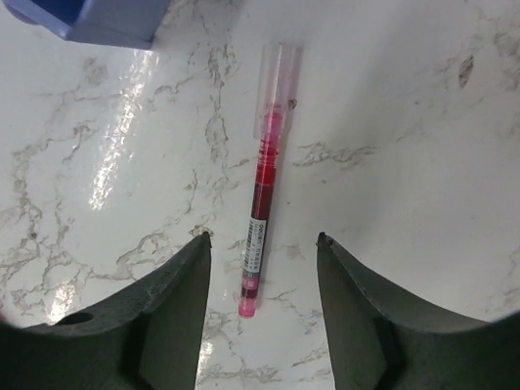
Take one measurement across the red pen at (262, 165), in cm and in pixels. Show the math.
Actual size ≈ 14.1 cm
Opposite edges: (240, 314), (281, 44)
Size in the image = √((281 − 240)² + (314 − 44)²) = 273 px
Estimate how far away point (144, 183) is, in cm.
19.9
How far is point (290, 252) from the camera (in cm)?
20.6
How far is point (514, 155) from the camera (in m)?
0.18
